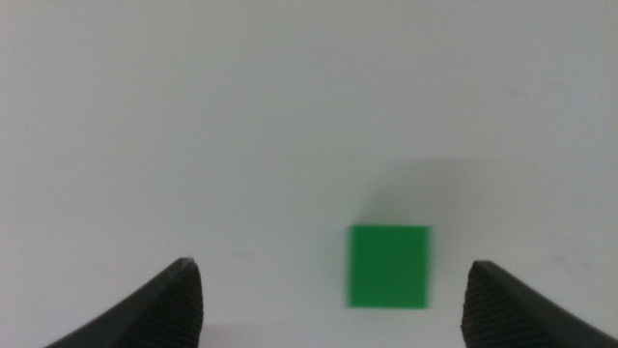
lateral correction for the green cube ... Right
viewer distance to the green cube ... 27 cm
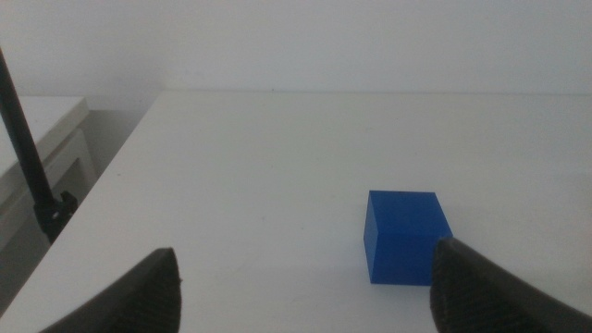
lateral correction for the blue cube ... Right
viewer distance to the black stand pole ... 41 cm
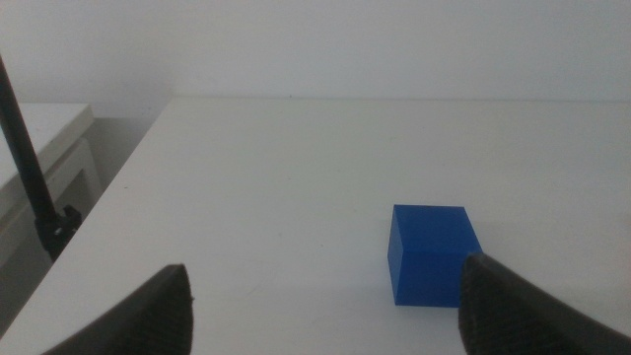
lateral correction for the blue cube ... Right
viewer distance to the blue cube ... 28 cm
